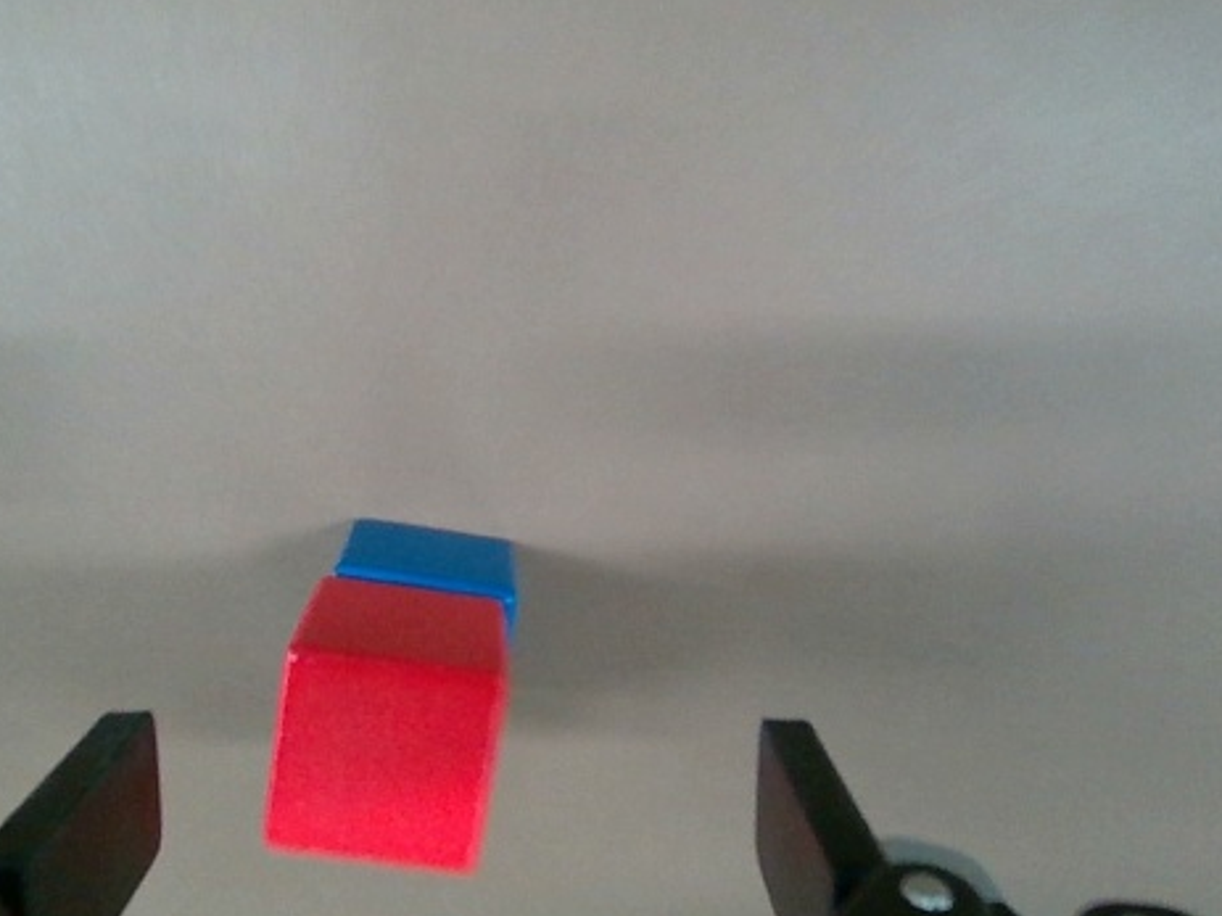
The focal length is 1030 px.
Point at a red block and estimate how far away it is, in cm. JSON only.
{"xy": [391, 706], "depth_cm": 23.7}
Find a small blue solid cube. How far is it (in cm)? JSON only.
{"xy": [381, 553], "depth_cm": 29.4}
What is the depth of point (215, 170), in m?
0.304
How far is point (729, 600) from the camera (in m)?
0.328
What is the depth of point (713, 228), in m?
0.311
